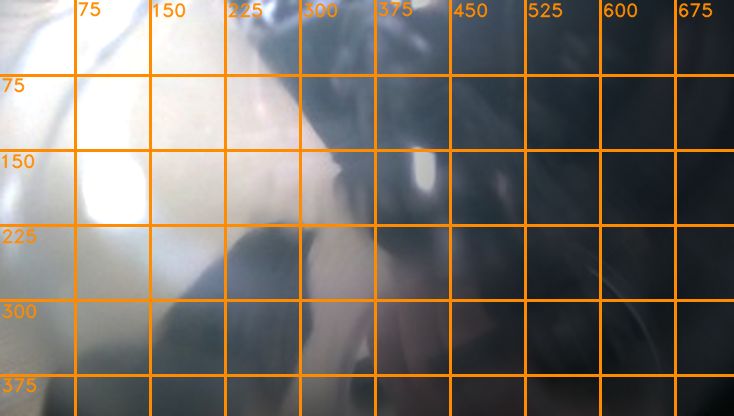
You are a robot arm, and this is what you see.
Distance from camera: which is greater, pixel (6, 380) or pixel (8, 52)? pixel (6, 380)
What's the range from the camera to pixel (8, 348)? about 7.8 inches
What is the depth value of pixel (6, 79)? about 6.1 inches
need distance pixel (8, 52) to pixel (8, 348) about 4.3 inches
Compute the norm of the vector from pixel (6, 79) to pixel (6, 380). about 4.0 inches
